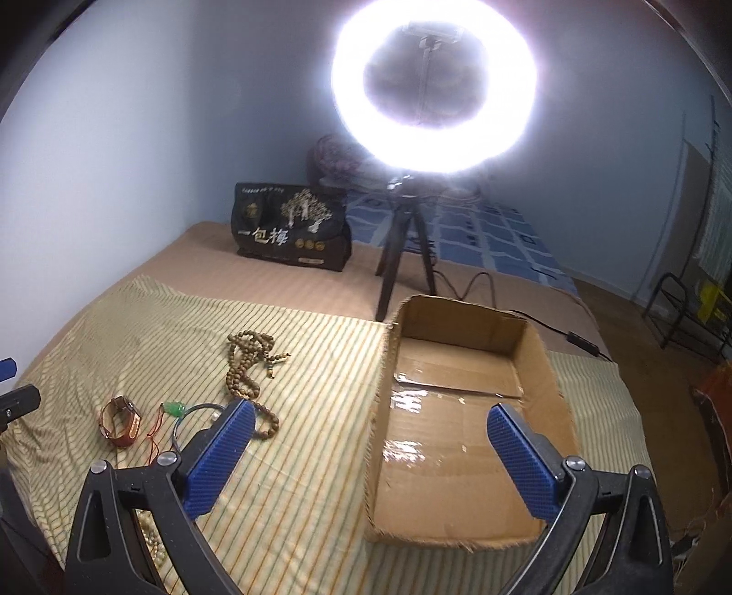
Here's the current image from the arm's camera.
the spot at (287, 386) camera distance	289 mm
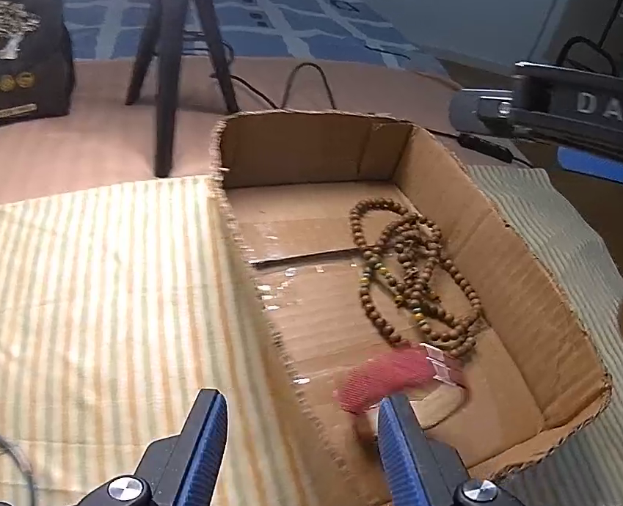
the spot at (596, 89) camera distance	105 mm
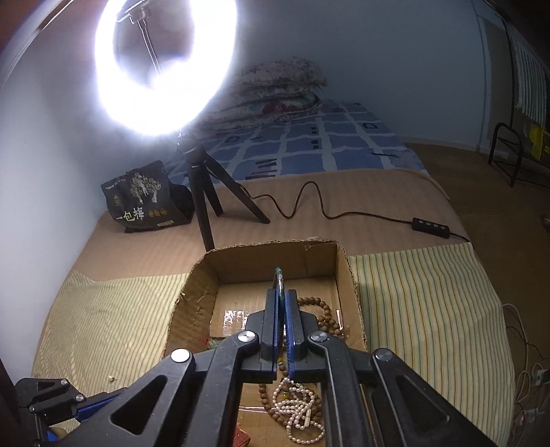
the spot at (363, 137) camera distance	620 mm
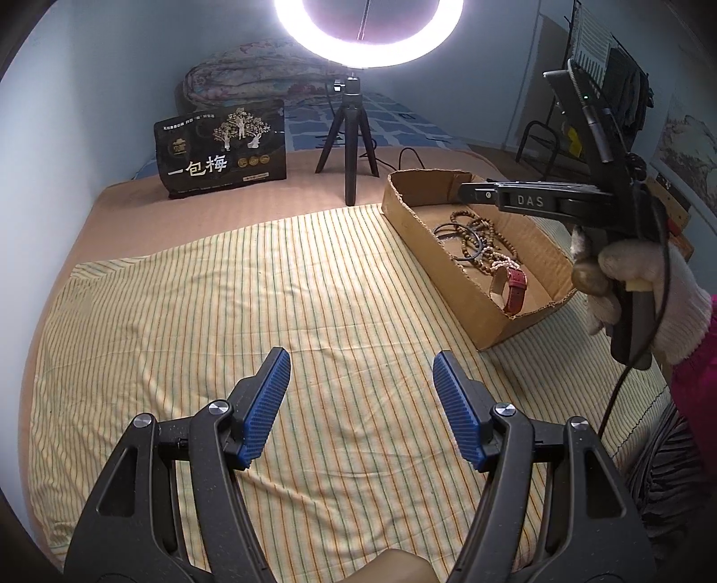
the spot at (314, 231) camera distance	363 mm
